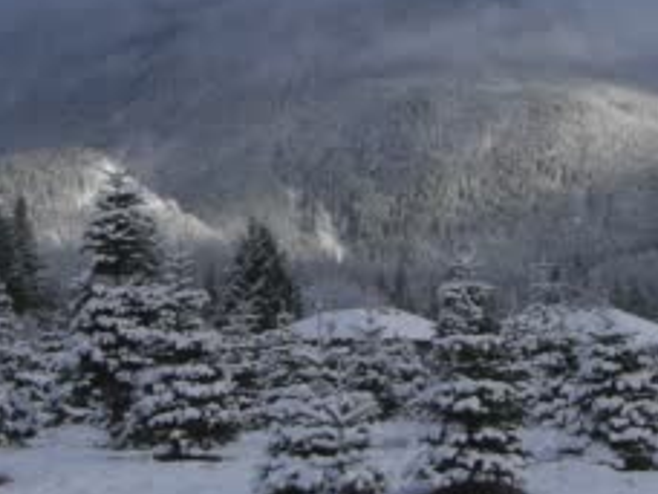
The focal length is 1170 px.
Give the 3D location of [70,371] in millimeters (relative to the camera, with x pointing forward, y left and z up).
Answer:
(37356, 7652, -3710)

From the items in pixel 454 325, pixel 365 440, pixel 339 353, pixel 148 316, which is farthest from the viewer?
pixel 339 353

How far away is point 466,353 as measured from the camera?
29380 mm

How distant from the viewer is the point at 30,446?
130 feet

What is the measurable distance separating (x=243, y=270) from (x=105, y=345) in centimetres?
3340

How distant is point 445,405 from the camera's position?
28909mm

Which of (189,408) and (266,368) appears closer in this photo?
(189,408)

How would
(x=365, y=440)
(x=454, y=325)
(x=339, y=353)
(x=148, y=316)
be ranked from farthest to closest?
1. (x=339, y=353)
2. (x=148, y=316)
3. (x=454, y=325)
4. (x=365, y=440)

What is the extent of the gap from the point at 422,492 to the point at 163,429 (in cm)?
873

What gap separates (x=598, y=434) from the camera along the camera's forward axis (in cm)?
3514

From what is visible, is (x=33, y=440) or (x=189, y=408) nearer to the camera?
(x=189, y=408)

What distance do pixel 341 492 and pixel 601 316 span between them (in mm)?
17279

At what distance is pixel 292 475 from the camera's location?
72.9 ft

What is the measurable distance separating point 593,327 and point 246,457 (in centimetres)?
1101

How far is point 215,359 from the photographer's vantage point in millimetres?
36649

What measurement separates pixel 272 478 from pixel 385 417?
105 ft

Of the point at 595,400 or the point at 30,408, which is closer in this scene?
the point at 595,400

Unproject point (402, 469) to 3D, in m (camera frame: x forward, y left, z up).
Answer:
(32.89, -2.08, -6.16)

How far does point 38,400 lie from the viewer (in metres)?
43.4

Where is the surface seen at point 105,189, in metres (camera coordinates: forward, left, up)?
(39.97, 7.20, 1.93)

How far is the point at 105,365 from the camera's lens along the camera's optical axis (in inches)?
1456

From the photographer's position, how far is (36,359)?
154ft

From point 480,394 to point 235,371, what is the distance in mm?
16998
